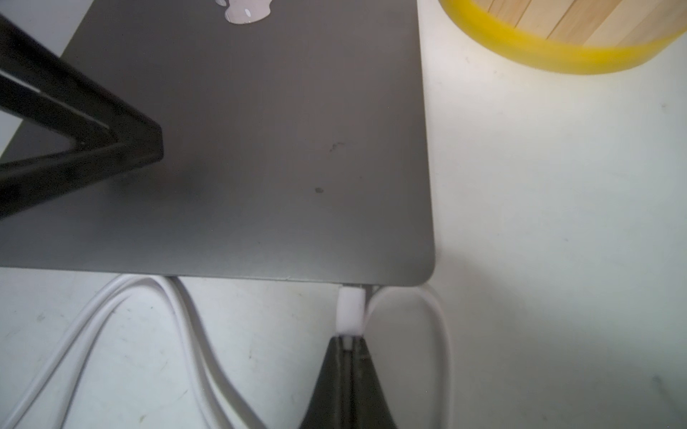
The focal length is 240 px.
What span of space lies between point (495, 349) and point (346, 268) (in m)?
0.068

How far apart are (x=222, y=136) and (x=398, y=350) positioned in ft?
0.401

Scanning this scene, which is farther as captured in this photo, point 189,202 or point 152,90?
point 152,90

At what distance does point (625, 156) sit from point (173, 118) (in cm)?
23.7

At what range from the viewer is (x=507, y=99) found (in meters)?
0.140

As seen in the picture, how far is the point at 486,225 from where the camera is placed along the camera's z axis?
0.115m

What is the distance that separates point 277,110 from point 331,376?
112mm

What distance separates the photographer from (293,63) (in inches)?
5.26

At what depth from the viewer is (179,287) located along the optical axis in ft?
0.350

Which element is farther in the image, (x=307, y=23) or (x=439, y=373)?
(x=307, y=23)

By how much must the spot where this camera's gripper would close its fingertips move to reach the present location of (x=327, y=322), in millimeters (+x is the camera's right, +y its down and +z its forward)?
(-7, -8, 6)

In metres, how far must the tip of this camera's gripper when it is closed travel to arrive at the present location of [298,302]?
0.026

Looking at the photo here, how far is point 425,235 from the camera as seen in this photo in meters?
0.102

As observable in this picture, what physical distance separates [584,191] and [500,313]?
0.076 meters

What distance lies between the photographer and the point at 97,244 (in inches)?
4.05

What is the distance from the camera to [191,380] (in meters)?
0.096

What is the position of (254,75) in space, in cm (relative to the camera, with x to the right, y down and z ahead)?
(-4.9, -7.0, 13.1)

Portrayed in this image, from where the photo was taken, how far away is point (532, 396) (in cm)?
9.3

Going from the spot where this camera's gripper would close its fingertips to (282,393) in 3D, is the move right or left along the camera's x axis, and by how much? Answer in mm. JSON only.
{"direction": "left", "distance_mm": 24}

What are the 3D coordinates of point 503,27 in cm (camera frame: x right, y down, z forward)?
(9.8, -10.6, 14.7)

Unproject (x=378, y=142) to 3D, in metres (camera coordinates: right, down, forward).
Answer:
(0.017, -0.032, 0.116)

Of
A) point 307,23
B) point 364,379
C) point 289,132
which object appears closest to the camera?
point 364,379

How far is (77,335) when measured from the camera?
0.102 m

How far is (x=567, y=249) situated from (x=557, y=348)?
0.136 feet

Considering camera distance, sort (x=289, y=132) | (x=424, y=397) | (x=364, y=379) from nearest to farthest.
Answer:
(x=364, y=379)
(x=424, y=397)
(x=289, y=132)

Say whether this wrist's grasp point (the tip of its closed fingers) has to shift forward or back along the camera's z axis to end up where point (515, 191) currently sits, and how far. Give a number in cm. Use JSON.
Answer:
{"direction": "forward", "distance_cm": 2.5}

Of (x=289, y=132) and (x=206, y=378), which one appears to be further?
(x=289, y=132)
